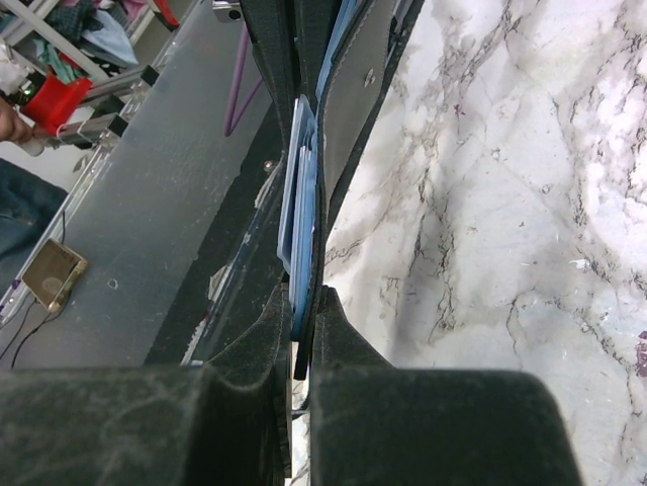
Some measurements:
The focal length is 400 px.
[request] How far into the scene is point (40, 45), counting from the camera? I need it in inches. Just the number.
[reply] 68.4
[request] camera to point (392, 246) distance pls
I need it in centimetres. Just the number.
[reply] 28.4
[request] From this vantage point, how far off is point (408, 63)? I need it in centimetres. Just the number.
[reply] 36.8
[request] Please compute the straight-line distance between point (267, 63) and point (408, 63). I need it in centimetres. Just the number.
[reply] 25.3
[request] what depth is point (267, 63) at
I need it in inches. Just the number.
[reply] 6.2
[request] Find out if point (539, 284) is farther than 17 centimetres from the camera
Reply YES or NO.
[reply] YES
